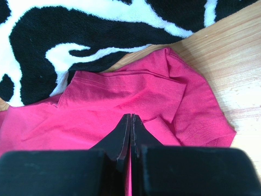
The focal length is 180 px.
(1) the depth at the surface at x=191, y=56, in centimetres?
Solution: Approx. 22.3 cm
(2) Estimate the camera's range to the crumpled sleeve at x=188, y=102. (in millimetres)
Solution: Approx. 229 mm
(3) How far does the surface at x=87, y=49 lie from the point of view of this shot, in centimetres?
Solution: Approx. 20.0 cm
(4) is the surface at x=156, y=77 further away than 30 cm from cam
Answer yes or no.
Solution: No
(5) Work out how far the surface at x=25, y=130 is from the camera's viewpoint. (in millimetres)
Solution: Approx. 419 mm
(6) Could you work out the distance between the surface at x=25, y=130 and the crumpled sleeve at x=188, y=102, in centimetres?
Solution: Approx. 38.6 cm
